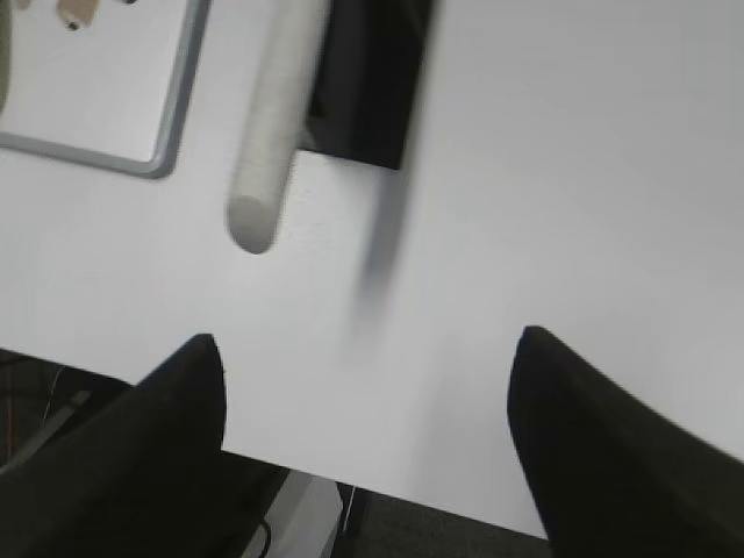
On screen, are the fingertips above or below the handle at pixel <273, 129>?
below
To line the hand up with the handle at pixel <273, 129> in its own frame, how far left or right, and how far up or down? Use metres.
left 0.020 metres / up 0.047 metres
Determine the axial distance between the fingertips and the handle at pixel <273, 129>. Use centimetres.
about 2.5 centimetres
